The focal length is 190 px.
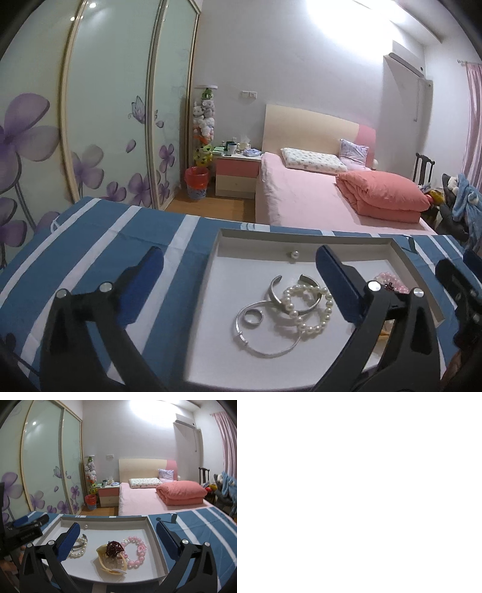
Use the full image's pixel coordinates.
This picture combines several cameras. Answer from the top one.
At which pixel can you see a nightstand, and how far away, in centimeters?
[238,175], 186.3 centimeters

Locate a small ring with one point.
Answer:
(252, 317)

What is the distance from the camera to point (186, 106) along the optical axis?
1.821 metres

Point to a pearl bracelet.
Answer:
(310, 310)

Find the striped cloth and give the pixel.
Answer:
(90, 240)

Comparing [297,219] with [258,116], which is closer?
[297,219]

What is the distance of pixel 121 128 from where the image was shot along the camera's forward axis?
0.901 metres

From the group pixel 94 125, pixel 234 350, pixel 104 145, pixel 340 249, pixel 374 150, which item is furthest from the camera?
pixel 374 150

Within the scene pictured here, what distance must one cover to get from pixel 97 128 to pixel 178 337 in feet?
3.266

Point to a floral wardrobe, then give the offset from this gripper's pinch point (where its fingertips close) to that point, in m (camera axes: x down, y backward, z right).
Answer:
(105,120), offset (-0.442, -0.606, -0.726)

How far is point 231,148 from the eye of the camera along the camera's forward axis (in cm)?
186.4

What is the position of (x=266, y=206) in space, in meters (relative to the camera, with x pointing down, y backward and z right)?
(0.063, -1.123, 0.159)

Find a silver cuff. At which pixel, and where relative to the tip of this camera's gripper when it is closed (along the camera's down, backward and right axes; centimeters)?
(276, 291), offset (8.1, -7.3, 4.4)

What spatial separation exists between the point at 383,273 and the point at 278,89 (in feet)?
6.692

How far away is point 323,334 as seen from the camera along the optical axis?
14.6 centimetres

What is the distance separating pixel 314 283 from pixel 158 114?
152.7 cm

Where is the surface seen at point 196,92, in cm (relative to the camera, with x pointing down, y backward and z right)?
(-114.9, -177.2, -49.0)

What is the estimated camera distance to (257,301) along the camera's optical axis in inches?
7.45

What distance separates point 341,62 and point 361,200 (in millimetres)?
1753

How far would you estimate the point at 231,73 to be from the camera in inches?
67.62

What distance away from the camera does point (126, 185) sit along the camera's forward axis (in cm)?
104.1

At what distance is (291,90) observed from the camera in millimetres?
1760

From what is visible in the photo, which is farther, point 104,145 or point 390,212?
point 390,212
